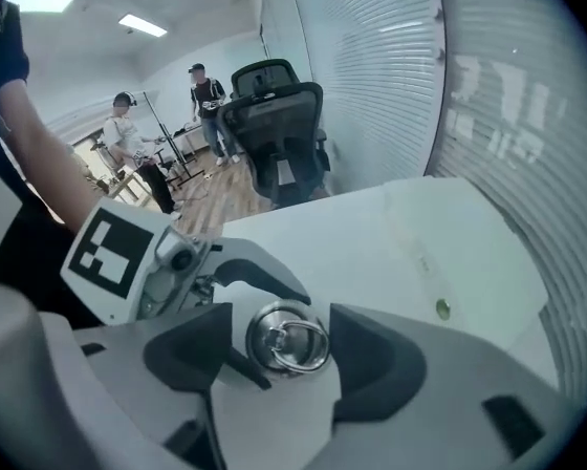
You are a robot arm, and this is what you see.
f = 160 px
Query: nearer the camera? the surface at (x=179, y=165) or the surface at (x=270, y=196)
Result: The surface at (x=270, y=196).
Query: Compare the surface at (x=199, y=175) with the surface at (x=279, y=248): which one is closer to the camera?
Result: The surface at (x=279, y=248).
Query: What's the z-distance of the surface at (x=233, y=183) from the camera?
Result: 212.4 cm.
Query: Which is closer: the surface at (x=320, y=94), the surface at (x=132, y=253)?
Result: The surface at (x=132, y=253).
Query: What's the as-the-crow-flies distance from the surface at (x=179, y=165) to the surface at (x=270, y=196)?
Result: 323.5 cm.
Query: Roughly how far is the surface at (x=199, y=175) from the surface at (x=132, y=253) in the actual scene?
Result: 325.9 cm.
